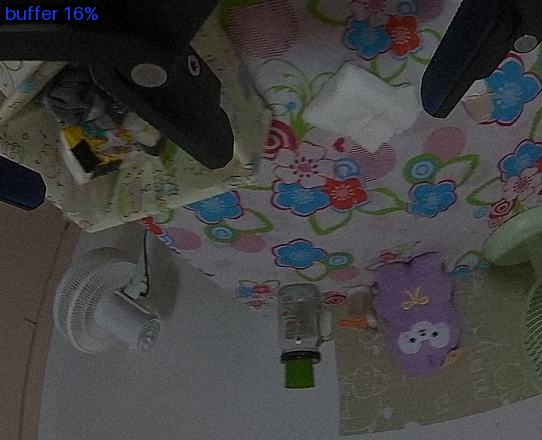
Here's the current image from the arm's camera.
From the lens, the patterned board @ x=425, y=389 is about 52.7 cm away.
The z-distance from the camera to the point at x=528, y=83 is 25.5 cm.
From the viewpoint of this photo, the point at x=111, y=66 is 5.3 cm away.
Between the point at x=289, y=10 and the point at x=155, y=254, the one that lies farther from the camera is the point at x=155, y=254.
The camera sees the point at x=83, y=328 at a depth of 70.4 cm.
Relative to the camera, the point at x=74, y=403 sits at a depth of 85.9 cm.
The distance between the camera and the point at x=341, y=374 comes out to 61.9 cm.
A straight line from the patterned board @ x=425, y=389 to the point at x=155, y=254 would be 87.7 cm long.
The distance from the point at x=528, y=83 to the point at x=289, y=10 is 25.6 cm.
